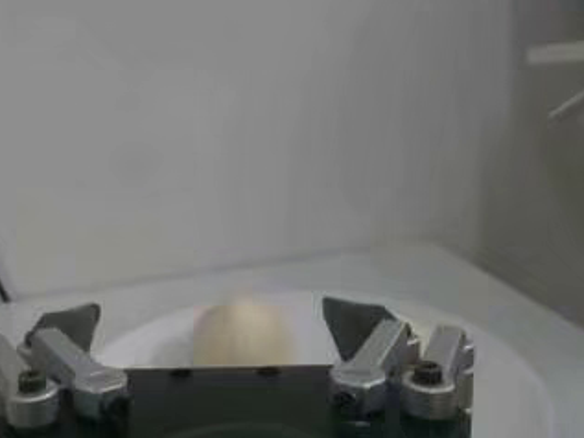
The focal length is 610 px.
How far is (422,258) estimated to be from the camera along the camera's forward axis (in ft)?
2.503

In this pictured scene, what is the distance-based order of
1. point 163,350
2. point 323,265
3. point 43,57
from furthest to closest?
point 323,265, point 43,57, point 163,350

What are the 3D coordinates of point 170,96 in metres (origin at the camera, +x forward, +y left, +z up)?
(0.685, 0.141, 0.142)

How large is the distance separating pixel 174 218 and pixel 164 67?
7.02 inches

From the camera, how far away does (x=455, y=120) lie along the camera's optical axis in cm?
78.2

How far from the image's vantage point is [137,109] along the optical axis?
679mm

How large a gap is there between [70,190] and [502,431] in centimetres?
50.2

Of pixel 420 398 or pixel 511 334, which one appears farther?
pixel 511 334

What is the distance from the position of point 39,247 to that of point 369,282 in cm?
38.0

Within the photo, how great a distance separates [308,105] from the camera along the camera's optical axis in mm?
730

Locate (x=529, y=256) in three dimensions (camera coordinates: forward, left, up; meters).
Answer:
(0.864, -0.309, -0.048)

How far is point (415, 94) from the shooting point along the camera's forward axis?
2.488ft

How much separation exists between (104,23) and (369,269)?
417 millimetres

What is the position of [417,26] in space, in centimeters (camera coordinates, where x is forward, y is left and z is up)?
(74.0, -14.6, 23.0)

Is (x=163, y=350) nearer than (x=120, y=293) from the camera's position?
Yes

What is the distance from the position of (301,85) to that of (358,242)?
21.5 cm

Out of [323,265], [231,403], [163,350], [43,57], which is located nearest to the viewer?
[231,403]

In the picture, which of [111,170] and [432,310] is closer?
[432,310]

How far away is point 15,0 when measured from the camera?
0.615m

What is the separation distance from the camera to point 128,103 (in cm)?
67.5

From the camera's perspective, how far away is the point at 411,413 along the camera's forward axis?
6.35 inches

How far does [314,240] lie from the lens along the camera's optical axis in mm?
780

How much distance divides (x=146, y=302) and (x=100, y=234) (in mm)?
103
